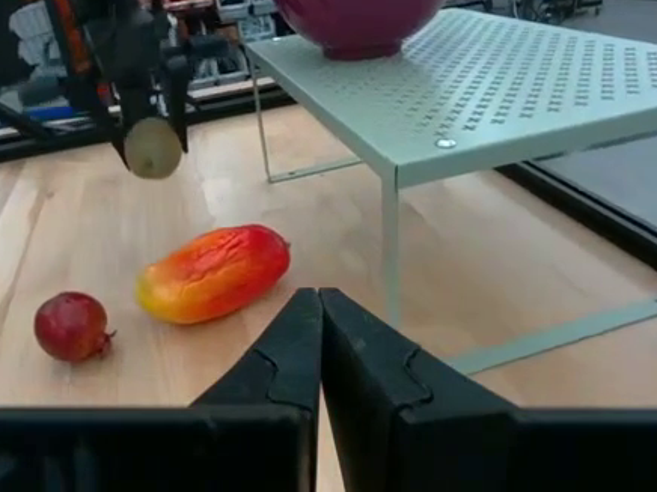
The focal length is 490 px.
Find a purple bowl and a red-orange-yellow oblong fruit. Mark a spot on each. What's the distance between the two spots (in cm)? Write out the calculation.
Purple bowl: pixel (357, 3), depth ≈ 32.7 cm
Red-orange-yellow oblong fruit: pixel (220, 273), depth ≈ 35.4 cm
Difference in the image plane ≈ 20.8 cm
Depth difference = 35.4 − 32.7 = 2.7 cm
Straight-line distance = √(difference in the image plane² + depth difference²) = √(20.8² + 2.7²) = 21.0 cm
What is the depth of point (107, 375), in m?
0.338
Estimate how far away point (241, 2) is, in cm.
223.1
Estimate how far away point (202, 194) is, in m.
0.556
